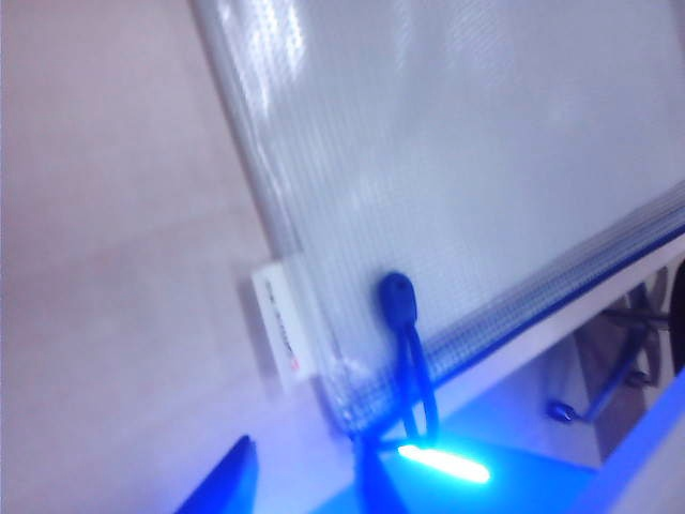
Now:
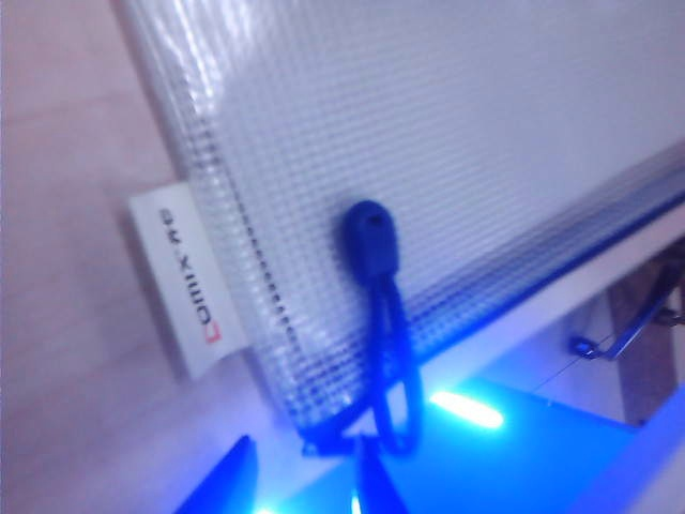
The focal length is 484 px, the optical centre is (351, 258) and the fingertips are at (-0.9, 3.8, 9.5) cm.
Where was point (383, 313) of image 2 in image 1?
[407, 350]
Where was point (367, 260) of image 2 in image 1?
[396, 313]
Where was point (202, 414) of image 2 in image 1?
[285, 423]
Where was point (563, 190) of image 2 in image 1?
[532, 259]
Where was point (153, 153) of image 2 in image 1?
[259, 243]
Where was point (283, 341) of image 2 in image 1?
[339, 371]
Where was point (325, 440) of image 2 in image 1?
[368, 444]
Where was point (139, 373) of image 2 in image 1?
[247, 391]
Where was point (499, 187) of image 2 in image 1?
[486, 260]
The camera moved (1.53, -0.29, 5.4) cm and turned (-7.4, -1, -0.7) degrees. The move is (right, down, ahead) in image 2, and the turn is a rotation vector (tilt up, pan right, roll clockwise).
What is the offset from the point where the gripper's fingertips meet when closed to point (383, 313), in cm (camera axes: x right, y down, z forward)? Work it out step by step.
In image 1: (407, 350)
Lens distortion: small
Corrected for the turn = (407, 350) rotated by (7.4, 1, 0.7) degrees = (414, 287)
Disparity in x = 414 − 383 = 31 px
Pixels from centre = 414 − 351 = 63 px
Depth = (focal length × move right − pixels from centre × move ahead) / disparity = (484 × 1.53 − 63 × 5.4) / 31 = (740.52 − 340.2) / 31 = 400.32 / 31 = 12.9 cm
Right of the camera = (x − centre x) × depth / focal length = (383 − 351) × 12.9 / 484 = 0.9 cm
Down from the camera = (y − centre y) × depth / focal length = (313 − 258) × 12.9 / 484 = 1.5 cm
From the fingertips = (right, down, depth) − fingertips = (0.9, 1.5, 12.9) − (-0.9, 3.8, 9.5) = (1.8, -2.3, 3.4) cm
If I closed now, would that point be between the fingertips? no
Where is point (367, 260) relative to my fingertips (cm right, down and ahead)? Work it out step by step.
In image 1: (396, 313)
Lens distortion: small
Corrected for the turn = (396, 313) rotated by (7.4, 1, 0.7) degrees = (404, 251)
Disparity in x = 404 − 367 = 37 px
Pixels from centre = 404 − 351 = 53 px
Depth = (focal length × move right − pixels from centre × move ahead) / disparity = (484 × 1.53 − 53 × 5.4) / 37 = (740.52 − 286.2) / 37 = 454.32 / 37 = 12.3 cm
Right of the camera = (x − centre x) × depth / focal length = (367 − 351) × 12.3 / 484 = 0.4 cm
Down from the camera = (y − centre y) × depth / focal length = (260 − 258) × 12.3 / 484 = 0.1 cm
From the fingertips = (right, down, depth) − fingertips = (0.4, 0.1, 12.3) − (-0.9, 3.8, 9.5) = (1.3, -3.7, 2.8) cm
If I closed now, would that point be between the fingertips? no
